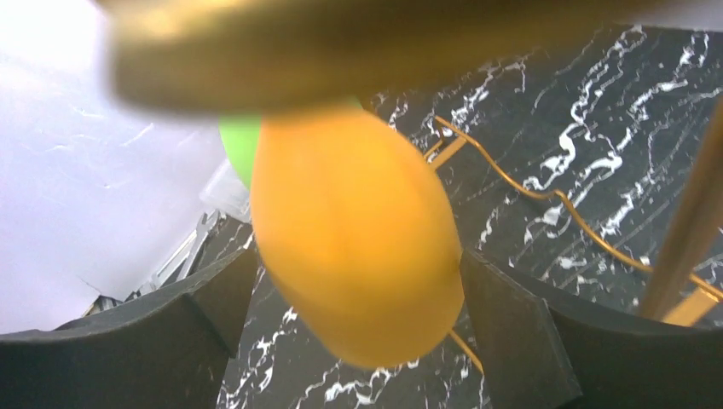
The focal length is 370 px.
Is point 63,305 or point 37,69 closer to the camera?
point 37,69

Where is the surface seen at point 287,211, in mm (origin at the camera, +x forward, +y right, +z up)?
(127, -25, -1)

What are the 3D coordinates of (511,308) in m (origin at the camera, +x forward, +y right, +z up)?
(0.100, 0.040, -0.027)

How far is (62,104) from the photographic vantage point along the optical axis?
495 millimetres

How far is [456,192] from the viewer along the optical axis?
1.353ft

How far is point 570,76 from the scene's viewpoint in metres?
0.419

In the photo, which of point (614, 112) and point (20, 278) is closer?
point (614, 112)

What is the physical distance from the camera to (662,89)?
0.360 m

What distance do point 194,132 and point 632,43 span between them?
2.042 ft

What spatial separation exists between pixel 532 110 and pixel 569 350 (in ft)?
1.328

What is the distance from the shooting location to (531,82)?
44.2 cm

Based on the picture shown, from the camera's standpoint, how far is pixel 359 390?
13.82 inches

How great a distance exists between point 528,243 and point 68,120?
1.988ft

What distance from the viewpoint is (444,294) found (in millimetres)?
151

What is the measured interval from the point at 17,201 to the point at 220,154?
28.7cm

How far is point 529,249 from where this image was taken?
13.51 inches

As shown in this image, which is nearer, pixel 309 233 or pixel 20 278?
pixel 309 233
